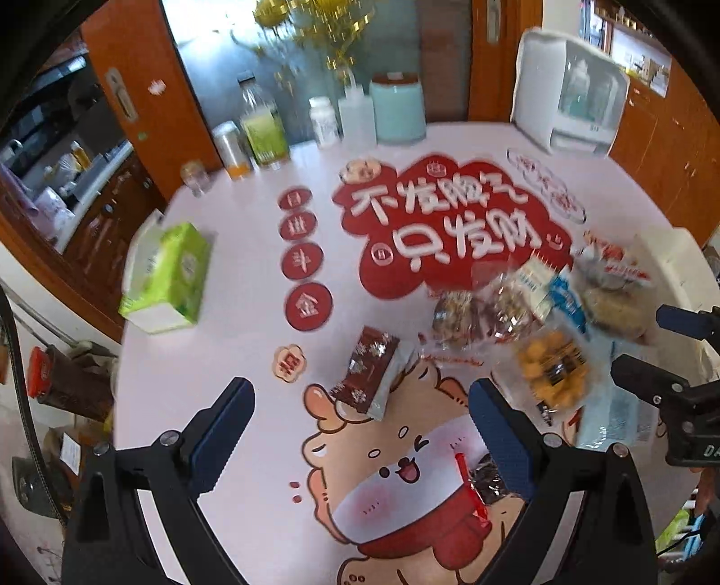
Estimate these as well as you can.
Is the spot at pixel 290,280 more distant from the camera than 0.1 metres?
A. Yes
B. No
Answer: A
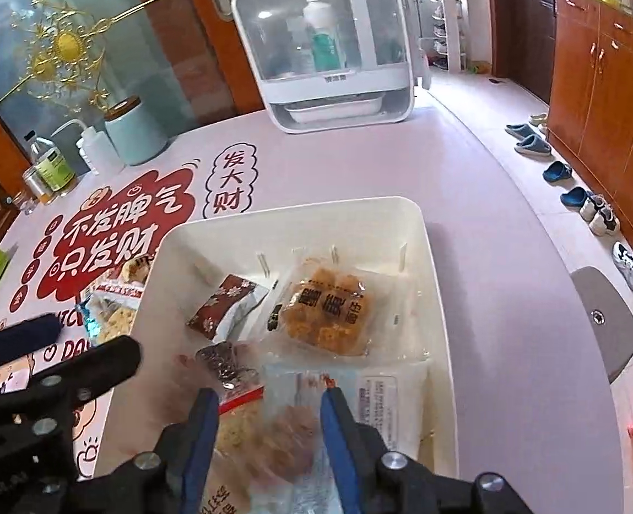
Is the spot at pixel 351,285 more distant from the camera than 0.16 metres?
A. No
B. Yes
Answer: B
